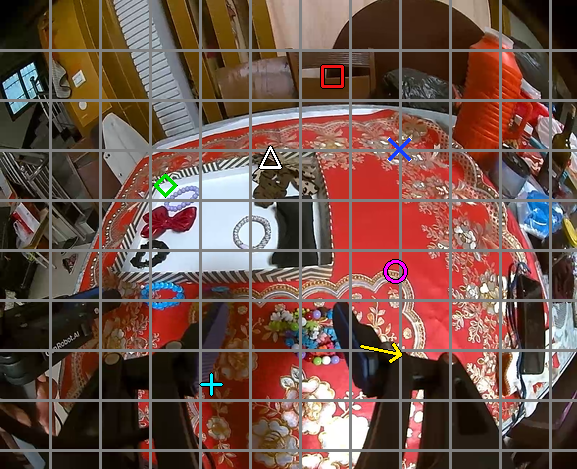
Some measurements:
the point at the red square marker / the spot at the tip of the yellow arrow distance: 115 cm
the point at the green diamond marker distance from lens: 42 cm
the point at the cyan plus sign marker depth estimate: 21 cm
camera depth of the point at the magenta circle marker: 25 cm
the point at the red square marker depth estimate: 80 cm
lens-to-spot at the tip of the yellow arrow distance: 7 cm
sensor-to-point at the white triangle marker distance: 35 cm
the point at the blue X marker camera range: 39 cm
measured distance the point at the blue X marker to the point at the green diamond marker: 51 cm
